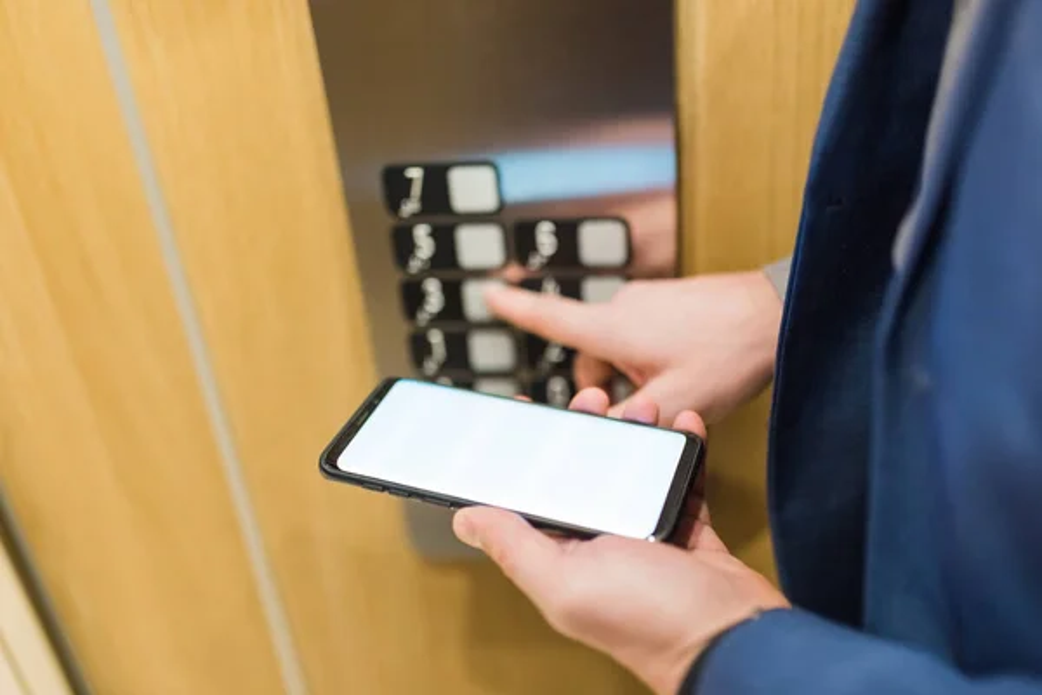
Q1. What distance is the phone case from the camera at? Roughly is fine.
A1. About 560 millimetres.

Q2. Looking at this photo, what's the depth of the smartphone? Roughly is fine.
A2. That's 576 millimetres.

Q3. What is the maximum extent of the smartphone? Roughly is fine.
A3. I'd guess 144 millimetres.

